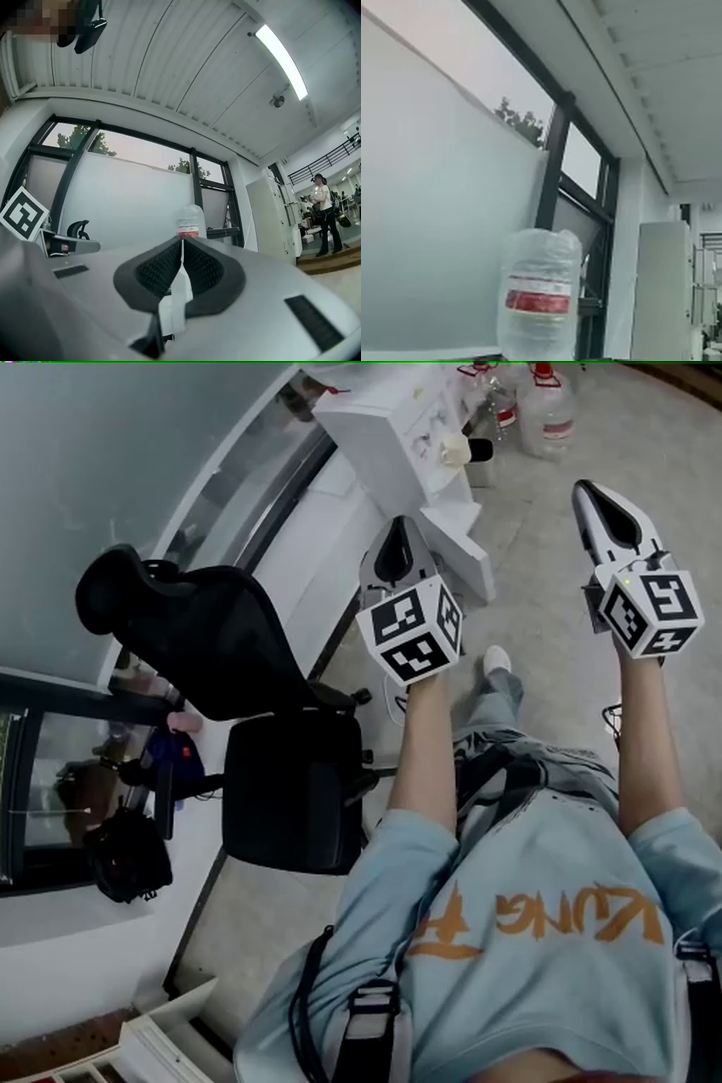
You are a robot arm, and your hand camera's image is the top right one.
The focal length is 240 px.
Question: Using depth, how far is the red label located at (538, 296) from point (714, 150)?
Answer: Best guess: 266.2cm.

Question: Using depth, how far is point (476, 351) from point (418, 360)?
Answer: Best guess: 29.9cm.

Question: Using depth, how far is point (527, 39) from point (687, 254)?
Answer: Best guess: 198.6cm.

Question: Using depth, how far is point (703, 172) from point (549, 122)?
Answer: Best guess: 222.4cm.

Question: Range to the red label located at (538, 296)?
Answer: About 66.8cm from the camera.

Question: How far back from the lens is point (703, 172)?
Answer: That's 276.0cm.

